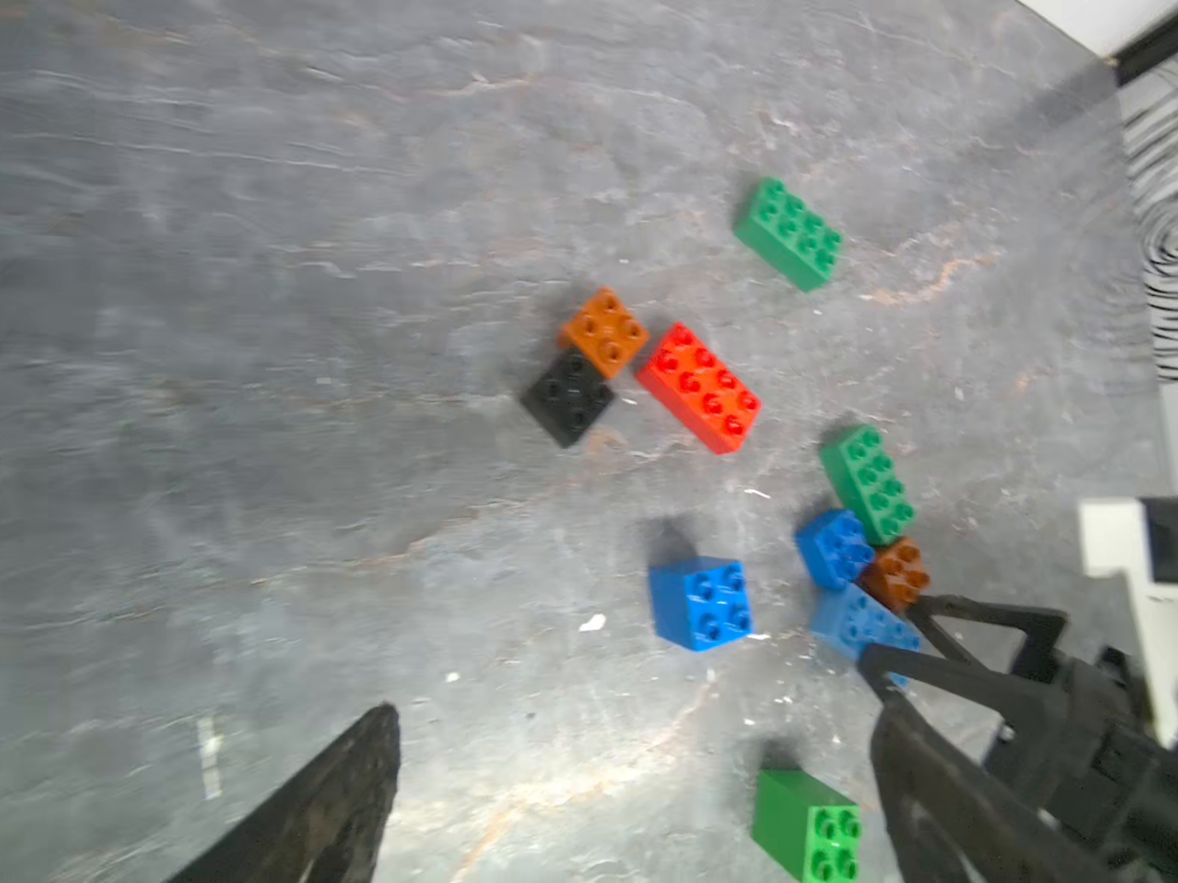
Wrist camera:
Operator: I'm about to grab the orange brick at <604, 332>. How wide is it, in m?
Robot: 0.031 m
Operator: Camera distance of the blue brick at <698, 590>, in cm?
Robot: 21.7 cm
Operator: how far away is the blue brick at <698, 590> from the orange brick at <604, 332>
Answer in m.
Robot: 0.119 m
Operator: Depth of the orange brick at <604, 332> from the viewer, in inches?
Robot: 9.3 in
